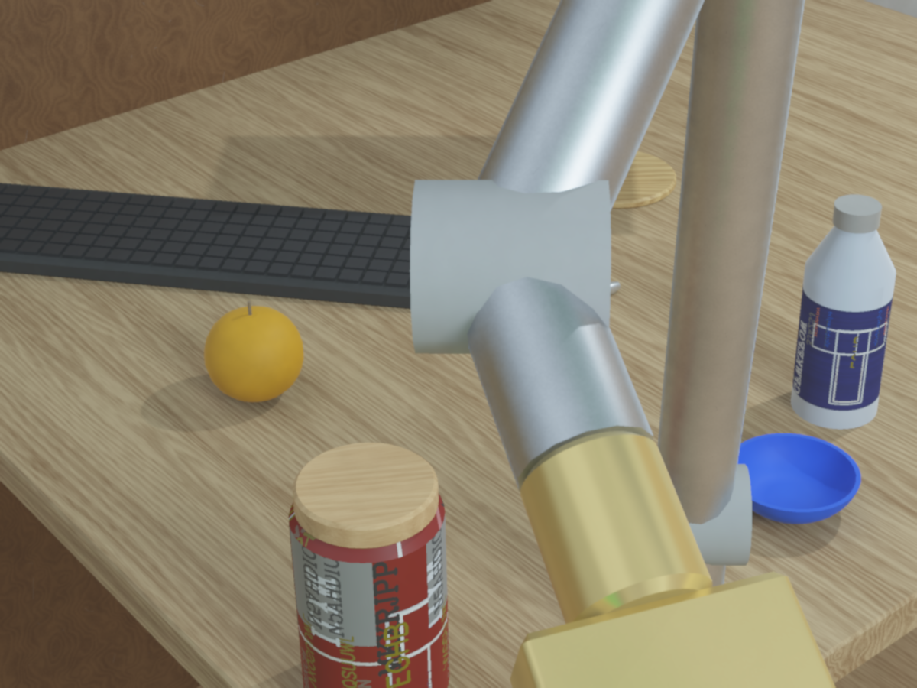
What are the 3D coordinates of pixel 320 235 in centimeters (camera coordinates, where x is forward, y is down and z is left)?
(134.8, -8.8, 11.2)

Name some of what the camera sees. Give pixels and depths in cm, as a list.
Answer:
- bowl (798,477): 107.8 cm
- bottle (844,319): 108.7 cm

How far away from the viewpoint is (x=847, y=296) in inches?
42.44

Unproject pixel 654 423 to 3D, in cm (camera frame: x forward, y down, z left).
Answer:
(114.1, 5.5, -13.4)

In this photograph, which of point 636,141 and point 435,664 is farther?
point 435,664

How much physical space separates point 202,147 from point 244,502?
55.1cm

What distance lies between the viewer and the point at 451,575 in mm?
1008

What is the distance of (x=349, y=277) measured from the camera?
4.227ft

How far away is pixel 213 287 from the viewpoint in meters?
1.303

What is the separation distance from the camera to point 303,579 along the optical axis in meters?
0.857

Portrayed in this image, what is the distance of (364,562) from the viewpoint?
0.831 m

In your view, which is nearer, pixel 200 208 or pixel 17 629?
pixel 200 208

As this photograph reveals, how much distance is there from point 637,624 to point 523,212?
12.6cm

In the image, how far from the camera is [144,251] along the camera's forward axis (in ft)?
4.361

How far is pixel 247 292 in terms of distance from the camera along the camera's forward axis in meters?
1.299

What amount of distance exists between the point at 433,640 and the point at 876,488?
1.145ft

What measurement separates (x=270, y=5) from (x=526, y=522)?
0.794m

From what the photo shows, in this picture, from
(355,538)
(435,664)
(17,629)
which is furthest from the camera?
(17,629)
